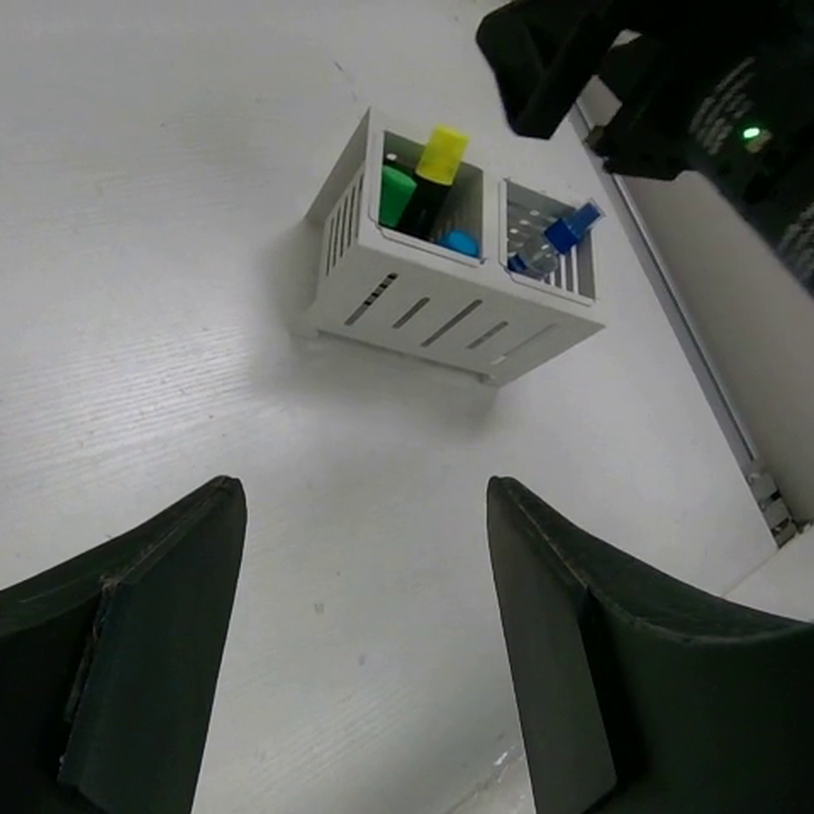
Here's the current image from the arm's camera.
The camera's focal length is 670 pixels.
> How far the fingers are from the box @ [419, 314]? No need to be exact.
32cm
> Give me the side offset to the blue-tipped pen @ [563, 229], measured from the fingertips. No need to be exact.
13cm right
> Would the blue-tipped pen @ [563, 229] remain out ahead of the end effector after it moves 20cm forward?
Yes
